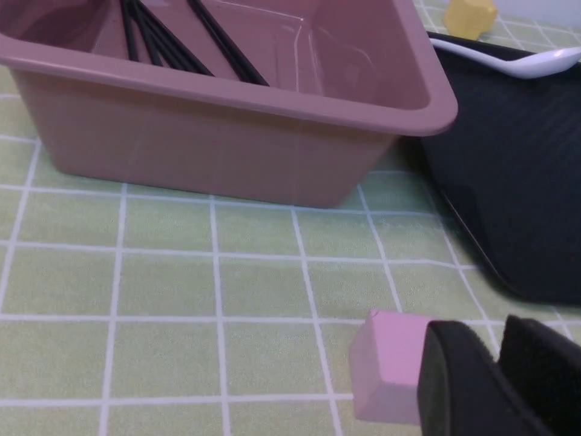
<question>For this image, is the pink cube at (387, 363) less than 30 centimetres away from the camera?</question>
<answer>Yes.</answer>
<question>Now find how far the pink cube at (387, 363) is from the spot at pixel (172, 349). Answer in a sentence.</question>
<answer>The distance separating the spot at pixel (172, 349) and the pink cube at (387, 363) is roughly 9.6 centimetres.</answer>
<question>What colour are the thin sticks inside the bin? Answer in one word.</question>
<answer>Black</answer>
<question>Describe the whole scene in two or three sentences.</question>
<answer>A dusty pink bin holding thin black sticks sits on a pale green tiled surface with light grout lines. To its right is a black object with a white utensil lying across it, and a small yellow object is visible behind. In the foreground, a pink block sits beside dark gripper fingers at the lower right edge.</answer>
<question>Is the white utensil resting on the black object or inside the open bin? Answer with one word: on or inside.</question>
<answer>On</answer>
